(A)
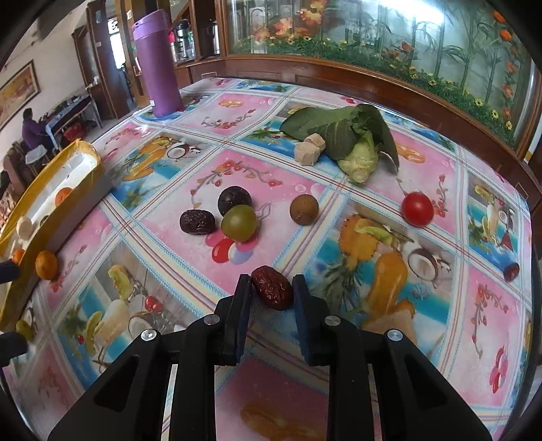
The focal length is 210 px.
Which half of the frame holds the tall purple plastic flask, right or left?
left
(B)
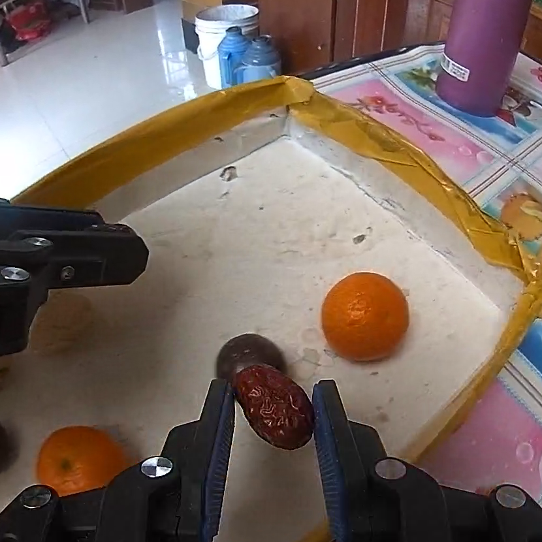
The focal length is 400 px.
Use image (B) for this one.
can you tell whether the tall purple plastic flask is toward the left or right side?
right
